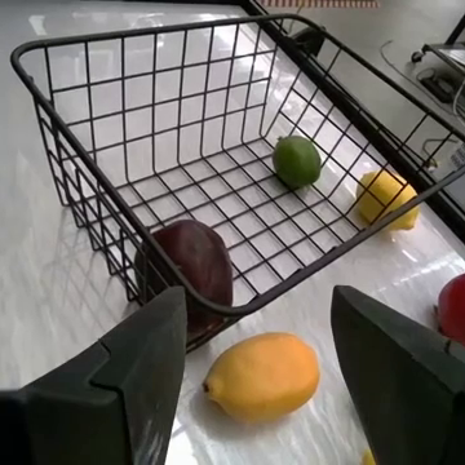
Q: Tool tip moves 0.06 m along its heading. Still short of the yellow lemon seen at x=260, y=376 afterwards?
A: Yes.
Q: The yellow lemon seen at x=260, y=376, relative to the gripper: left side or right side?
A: Right.
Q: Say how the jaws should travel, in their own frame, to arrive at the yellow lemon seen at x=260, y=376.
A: Right by 0.015 m, down by 0.117 m, forward by 0.116 m.
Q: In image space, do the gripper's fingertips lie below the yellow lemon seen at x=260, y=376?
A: No.
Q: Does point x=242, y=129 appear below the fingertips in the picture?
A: No.
